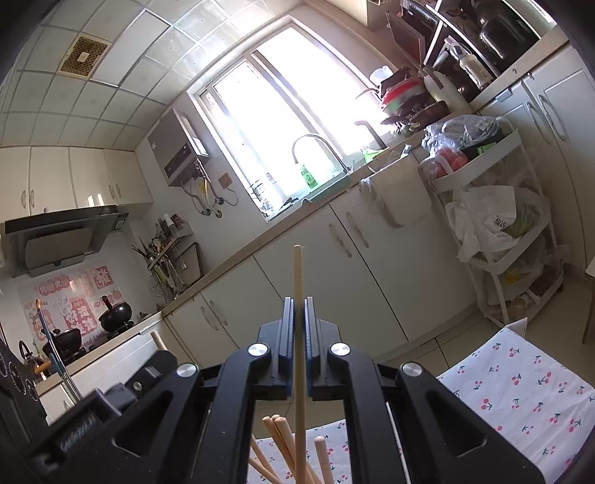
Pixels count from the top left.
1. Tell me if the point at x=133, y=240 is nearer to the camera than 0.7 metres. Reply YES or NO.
NO
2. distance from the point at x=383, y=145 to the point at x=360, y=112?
roughly 0.4 metres
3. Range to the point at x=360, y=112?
roughly 1.3 metres
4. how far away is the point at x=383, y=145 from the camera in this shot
roughly 1.1 metres
